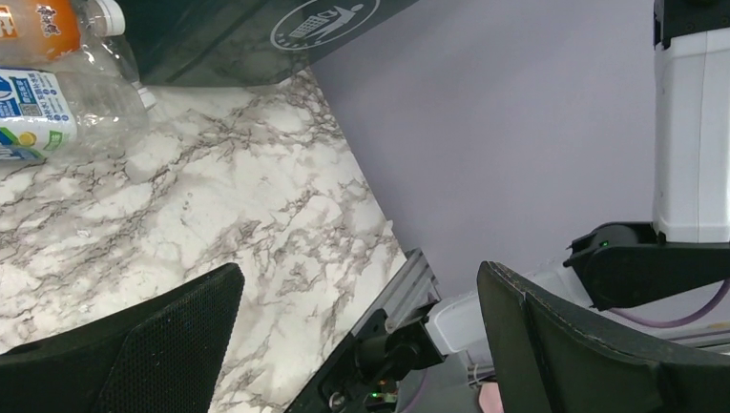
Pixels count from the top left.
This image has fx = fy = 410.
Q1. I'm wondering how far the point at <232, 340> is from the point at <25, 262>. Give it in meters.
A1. 0.204

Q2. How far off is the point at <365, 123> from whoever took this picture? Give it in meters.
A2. 0.822

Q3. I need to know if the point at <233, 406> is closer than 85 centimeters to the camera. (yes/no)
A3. yes

